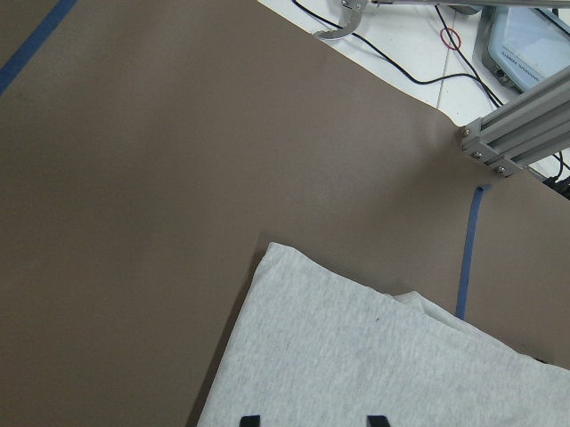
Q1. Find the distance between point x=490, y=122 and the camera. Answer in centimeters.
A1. 40.8 centimeters

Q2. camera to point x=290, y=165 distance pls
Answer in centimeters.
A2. 34.4 centimeters

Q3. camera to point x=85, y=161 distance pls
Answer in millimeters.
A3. 278 millimeters

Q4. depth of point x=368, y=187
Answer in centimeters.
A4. 37.0 centimeters

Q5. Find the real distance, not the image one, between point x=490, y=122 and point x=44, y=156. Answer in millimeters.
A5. 389 millimeters

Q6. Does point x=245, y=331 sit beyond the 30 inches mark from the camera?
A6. no

